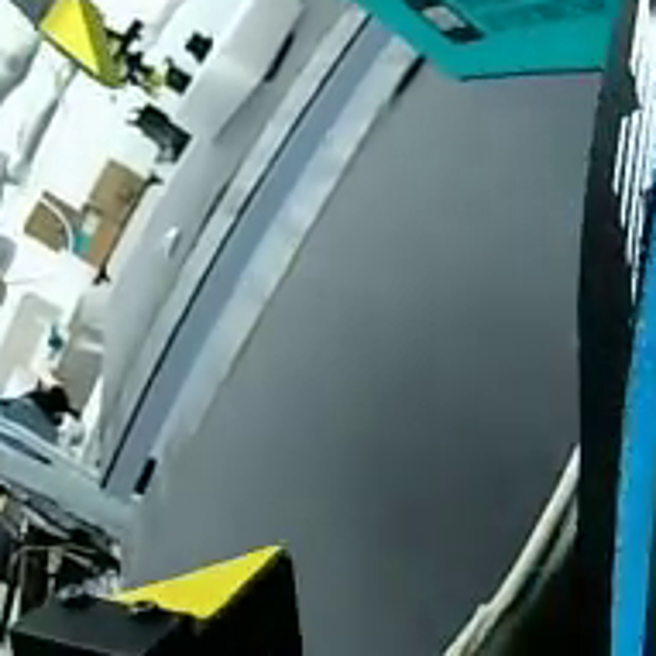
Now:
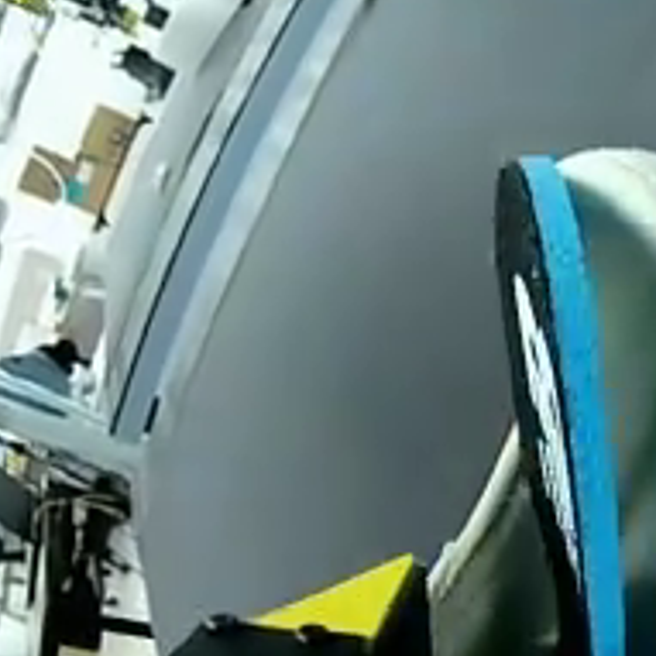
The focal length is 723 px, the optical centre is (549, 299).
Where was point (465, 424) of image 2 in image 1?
[474, 512]
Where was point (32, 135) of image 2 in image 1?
[43, 180]
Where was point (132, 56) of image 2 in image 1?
[148, 115]
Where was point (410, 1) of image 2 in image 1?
[437, 101]
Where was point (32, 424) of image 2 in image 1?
[18, 467]
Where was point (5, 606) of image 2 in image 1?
out of view
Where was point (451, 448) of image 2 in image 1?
[458, 539]
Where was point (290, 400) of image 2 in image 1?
[296, 475]
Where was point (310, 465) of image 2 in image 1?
[314, 540]
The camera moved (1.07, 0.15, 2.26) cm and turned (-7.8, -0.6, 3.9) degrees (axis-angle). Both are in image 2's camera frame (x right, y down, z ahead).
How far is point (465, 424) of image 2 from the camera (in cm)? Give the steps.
Match in image 1: (474, 512)
Lens distortion: too large to triangulate
Estimated depth ≈ 31.0 cm
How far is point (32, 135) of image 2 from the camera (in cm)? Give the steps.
Match in image 1: (43, 180)
Lens distortion: too large to triangulate
Estimated depth ≈ 326.9 cm
